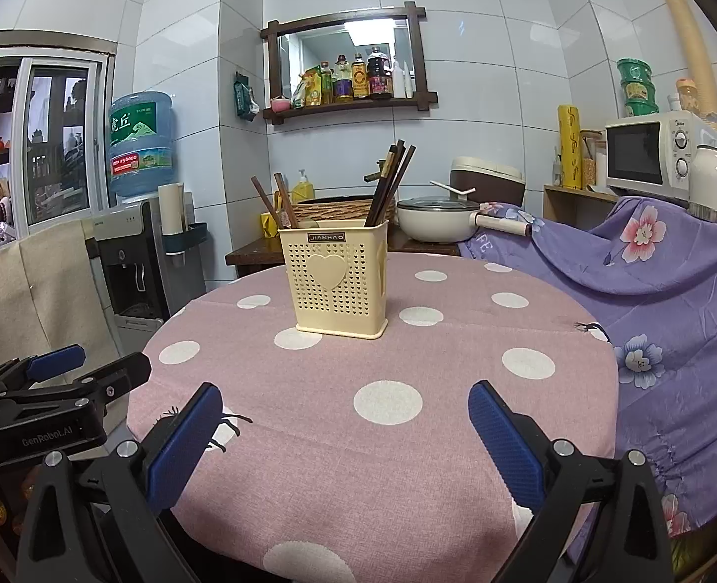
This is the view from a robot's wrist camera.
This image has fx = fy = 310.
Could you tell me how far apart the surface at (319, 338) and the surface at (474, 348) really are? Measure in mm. Estimated: 219 mm.
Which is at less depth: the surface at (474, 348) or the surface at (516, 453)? Pretty sure it's the surface at (516, 453).
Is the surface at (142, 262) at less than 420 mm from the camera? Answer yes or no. no
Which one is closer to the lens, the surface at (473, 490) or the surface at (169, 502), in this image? The surface at (169, 502) is the nearer one.
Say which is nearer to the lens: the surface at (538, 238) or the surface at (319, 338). Closer: the surface at (319, 338)
